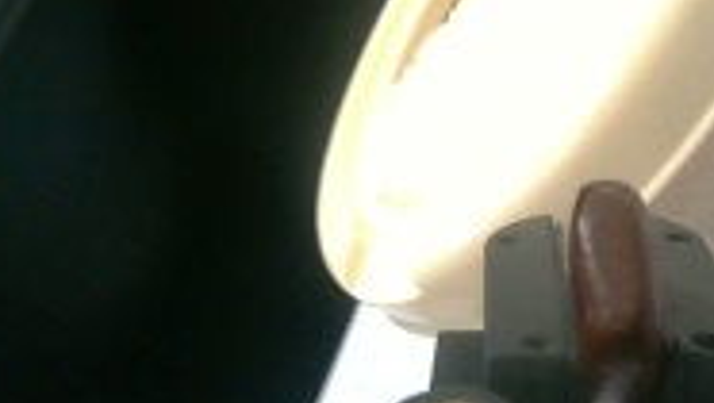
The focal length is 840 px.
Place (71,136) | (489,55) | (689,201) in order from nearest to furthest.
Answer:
(689,201), (489,55), (71,136)

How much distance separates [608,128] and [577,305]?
0.258 ft

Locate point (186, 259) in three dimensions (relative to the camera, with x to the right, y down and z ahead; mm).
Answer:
(-235, 84, 1257)

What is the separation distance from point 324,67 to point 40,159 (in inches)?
17.15

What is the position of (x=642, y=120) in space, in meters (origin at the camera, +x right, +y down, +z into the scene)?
(0.054, -0.015, 0.151)

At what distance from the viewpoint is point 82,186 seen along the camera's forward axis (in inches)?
47.73

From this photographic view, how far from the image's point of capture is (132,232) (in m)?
1.231

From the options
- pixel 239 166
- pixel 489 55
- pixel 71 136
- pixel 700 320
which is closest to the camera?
pixel 700 320

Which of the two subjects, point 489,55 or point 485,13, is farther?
point 485,13

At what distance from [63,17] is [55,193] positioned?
0.242 meters

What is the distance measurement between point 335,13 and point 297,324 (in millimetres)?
503

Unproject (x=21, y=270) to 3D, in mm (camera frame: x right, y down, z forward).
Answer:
(-422, 91, 1169)

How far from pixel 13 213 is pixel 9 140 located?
0.312ft

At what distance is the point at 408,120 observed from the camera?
25.4 centimetres

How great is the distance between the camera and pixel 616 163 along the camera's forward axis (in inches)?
6.08

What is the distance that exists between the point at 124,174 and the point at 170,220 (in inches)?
3.44

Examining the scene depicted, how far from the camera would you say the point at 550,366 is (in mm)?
76

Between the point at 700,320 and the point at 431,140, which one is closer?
the point at 700,320

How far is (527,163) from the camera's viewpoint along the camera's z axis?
0.162 meters

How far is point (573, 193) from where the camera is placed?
16.0 centimetres

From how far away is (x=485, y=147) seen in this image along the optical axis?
0.206 metres

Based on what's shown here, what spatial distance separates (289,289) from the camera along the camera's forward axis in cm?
131.9
